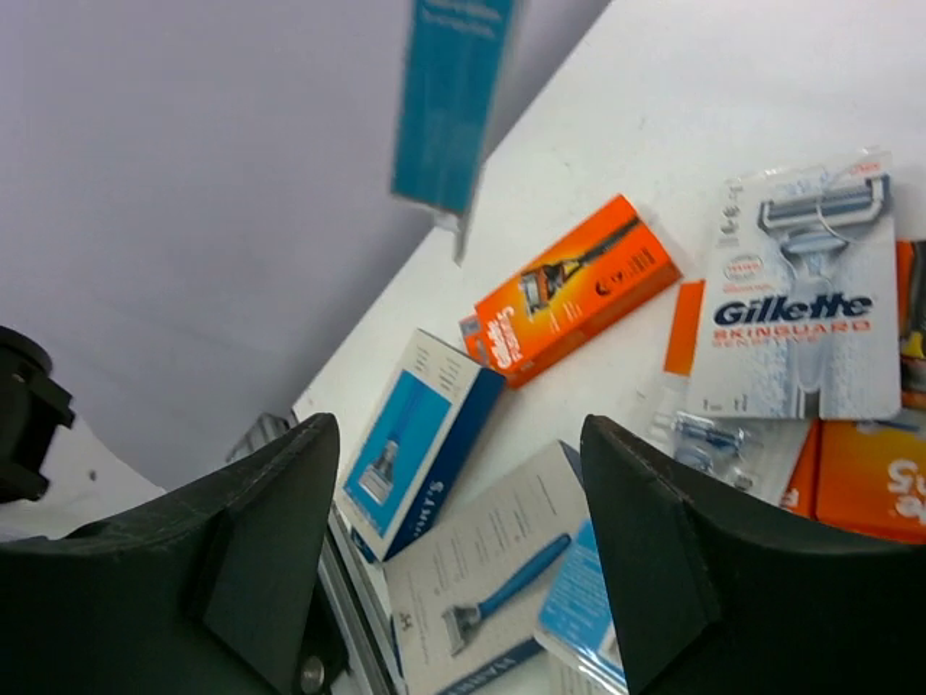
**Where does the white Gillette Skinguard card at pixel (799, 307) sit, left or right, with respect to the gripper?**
Looks like right.

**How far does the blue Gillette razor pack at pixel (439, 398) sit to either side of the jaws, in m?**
Approximately 0.015 meters to the left.

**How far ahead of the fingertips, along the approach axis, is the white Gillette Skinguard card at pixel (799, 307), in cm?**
Still 15.2 centimeters.

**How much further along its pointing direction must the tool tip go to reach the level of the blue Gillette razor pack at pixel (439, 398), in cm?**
Roughly 20.7 centimeters ahead of the tips.

